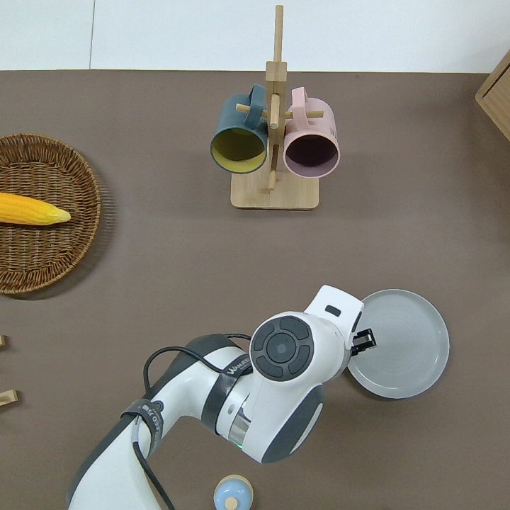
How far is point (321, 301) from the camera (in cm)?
66.6
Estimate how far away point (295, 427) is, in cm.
53.9
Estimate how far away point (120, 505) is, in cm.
41.0
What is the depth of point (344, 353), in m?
0.636
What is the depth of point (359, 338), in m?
0.743
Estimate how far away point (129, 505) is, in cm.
41.3
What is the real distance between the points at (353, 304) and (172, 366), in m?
0.245
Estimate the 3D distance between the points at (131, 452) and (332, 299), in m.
0.313
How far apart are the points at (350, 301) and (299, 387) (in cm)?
17.3
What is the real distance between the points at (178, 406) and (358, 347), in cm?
32.9
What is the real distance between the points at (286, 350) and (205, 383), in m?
0.117
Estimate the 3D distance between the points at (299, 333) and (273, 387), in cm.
6.2
